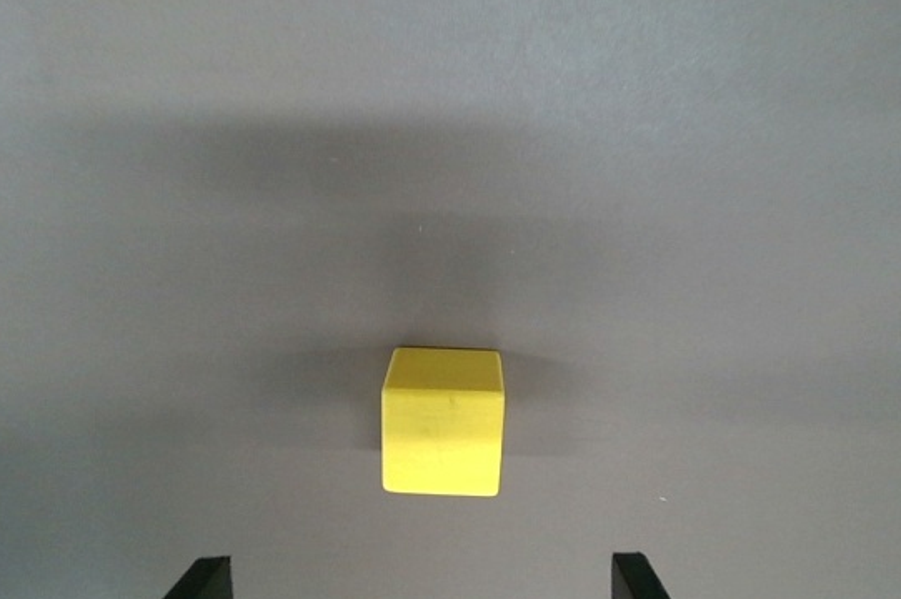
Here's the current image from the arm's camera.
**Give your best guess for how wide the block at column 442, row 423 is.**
49 mm

